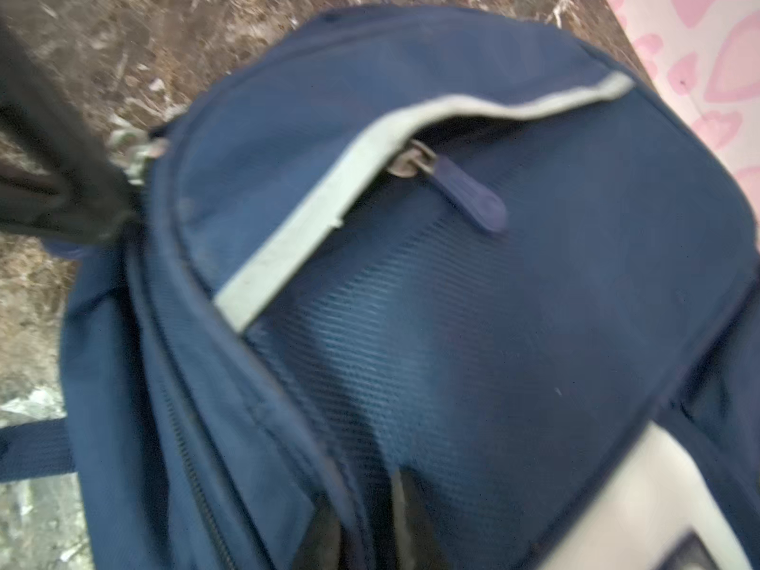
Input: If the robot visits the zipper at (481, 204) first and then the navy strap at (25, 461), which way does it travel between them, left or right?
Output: left
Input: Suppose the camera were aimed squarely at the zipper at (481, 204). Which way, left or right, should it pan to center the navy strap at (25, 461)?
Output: left
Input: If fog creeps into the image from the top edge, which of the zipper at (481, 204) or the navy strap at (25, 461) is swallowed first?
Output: the zipper
